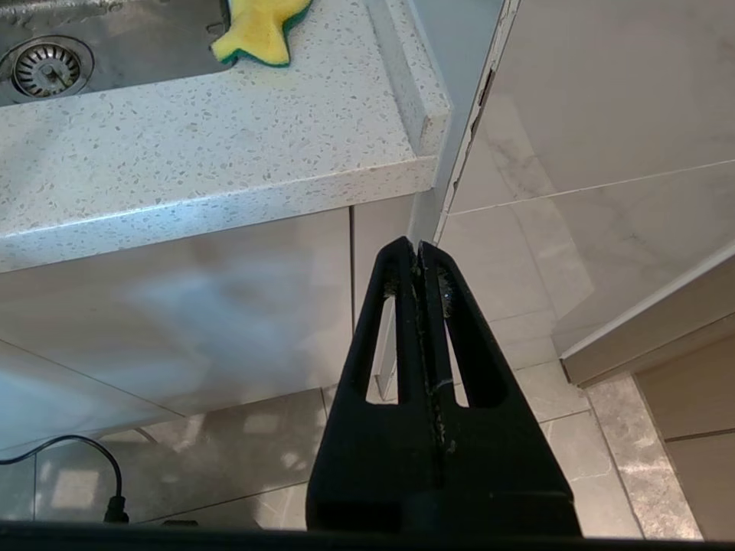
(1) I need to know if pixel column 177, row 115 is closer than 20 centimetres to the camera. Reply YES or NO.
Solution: NO
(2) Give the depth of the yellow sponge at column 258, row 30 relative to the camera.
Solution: Approximately 31.3 centimetres
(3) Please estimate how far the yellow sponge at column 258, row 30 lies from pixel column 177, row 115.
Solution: Approximately 7.4 centimetres
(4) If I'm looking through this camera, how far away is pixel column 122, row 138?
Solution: Approximately 30.1 centimetres
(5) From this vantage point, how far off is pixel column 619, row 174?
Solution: Approximately 33.3 centimetres
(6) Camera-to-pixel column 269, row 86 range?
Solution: Approximately 31.7 centimetres
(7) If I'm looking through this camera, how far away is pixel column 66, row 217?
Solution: Approximately 27.9 centimetres
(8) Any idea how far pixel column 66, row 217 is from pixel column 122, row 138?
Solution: Approximately 6.0 centimetres
